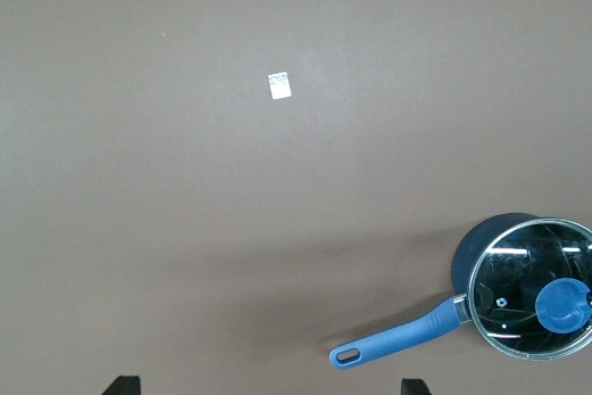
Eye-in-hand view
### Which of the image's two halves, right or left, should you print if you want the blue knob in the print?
right

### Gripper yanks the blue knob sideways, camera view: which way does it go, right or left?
left

